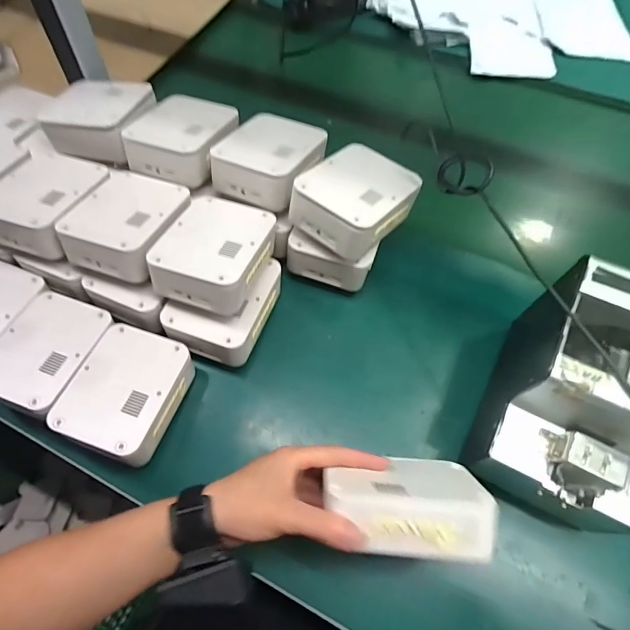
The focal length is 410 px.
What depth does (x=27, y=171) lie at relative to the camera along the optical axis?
1.511 feet

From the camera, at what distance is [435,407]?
45.9 cm

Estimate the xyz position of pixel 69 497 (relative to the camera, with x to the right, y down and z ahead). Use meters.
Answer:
(-0.618, 0.461, 0.970)

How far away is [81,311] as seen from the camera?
17.31 inches

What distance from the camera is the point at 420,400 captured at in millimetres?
466

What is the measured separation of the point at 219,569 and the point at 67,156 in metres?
0.484

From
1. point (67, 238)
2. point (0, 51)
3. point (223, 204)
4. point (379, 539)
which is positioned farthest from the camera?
point (0, 51)

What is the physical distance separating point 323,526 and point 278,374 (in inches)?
7.88

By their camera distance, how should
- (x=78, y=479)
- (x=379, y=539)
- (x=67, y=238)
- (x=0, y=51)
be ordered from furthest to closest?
(x=78, y=479), (x=0, y=51), (x=67, y=238), (x=379, y=539)

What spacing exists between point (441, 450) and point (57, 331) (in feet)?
1.394

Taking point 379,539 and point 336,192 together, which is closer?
point 379,539

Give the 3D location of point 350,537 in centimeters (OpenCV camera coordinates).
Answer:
(2.5, 16.2, 29.4)

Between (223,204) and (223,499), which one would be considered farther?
(223,204)

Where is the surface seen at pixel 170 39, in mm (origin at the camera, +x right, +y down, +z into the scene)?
(-264, -493, 762)

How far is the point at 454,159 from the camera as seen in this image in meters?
0.415

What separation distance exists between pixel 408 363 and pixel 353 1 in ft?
2.336

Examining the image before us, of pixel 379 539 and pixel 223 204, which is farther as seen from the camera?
pixel 223 204

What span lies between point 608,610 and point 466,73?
2.518ft

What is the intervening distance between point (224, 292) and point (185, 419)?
0.154m

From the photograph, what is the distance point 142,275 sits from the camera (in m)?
0.417

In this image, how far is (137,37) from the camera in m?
0.737

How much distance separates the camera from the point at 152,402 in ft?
1.285

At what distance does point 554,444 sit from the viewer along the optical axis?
36.0 cm
